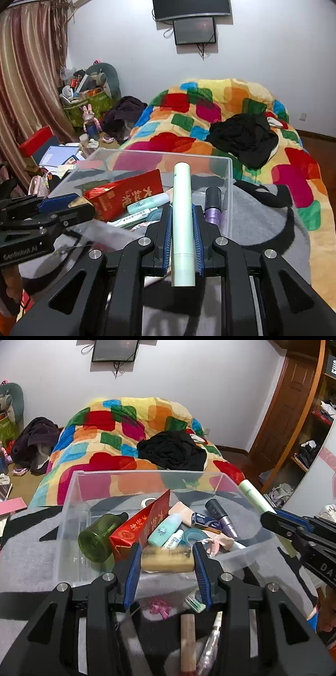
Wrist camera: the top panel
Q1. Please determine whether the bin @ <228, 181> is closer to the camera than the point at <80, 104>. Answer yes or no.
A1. Yes

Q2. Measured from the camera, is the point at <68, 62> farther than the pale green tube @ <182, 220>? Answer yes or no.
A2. Yes

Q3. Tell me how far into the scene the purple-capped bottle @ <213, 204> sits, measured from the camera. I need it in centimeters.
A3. Close to 22.5 cm.

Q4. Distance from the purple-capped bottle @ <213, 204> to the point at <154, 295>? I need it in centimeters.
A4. Around 15.1 cm.

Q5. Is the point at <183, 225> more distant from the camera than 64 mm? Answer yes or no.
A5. Yes

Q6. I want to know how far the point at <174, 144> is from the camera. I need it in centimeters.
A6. Approximately 54.9 cm.

